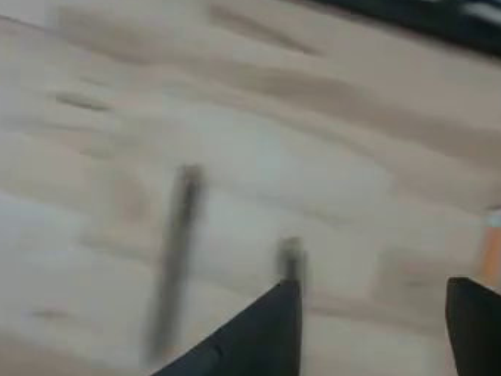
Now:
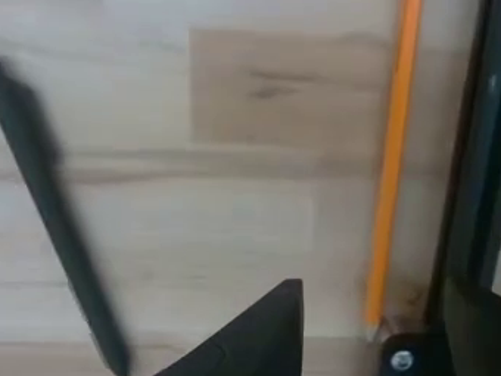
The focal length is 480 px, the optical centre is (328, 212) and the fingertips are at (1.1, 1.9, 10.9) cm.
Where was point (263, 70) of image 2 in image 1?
[413, 272]
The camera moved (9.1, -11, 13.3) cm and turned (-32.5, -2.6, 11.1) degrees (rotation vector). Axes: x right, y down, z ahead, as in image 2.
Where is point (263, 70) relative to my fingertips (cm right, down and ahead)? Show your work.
Match in image 1: (413, 272)
Lens distortion: small
Without the rotation = (413, 272) rotated by (32.5, 2.6, -11.1) degrees = (429, -38)
Disparity in x = 429 - 263 = 166 px
Pixels from centre = 429 - 328 = 101 px
Depth = (focal length · move right - pixels from centre · move ahead) / disparity = (480 · 9.1 - 101 · 13.3) / 166 = (4368 - 1343.3) / 166 = 3024.7 / 166 = 18.2 cm
Right of the camera = (x - centre x) · depth / focal length = (263 - 328) · 18.2 / 480 = -2.5 cm
Down from the camera = (y - centre y) · depth / focal length = (70 - 212) · 18.2 / 480 = -5.4 cm
Offset = (right, down, depth) - fingertips = (-2.5, -5.4, 18.2) - (1.1, 1.9, 10.9) = (-3.6, -7.3, 7.3) cm
Between the fingers? no
